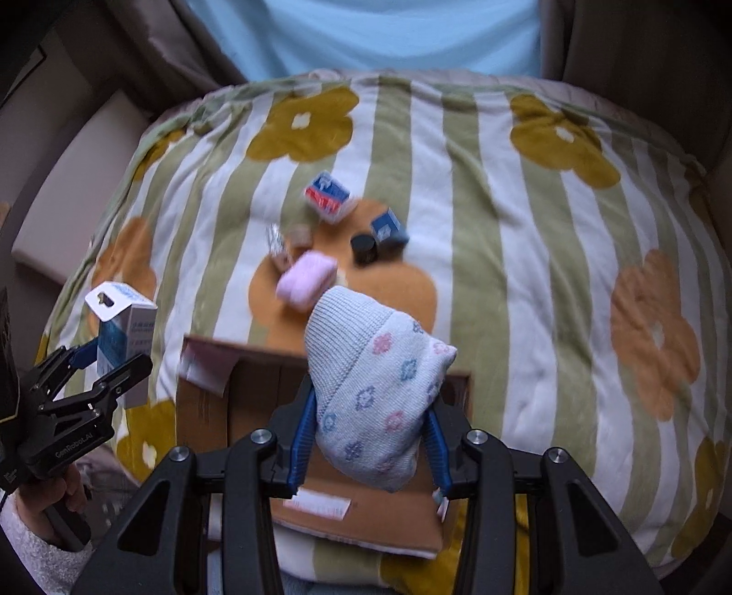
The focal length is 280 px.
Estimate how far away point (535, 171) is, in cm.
35.6
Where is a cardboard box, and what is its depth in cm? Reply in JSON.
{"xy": [229, 387], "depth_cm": 34.1}
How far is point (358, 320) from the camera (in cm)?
11.7
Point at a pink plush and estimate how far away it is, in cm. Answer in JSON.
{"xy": [311, 275], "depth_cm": 33.9}
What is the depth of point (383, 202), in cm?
39.1
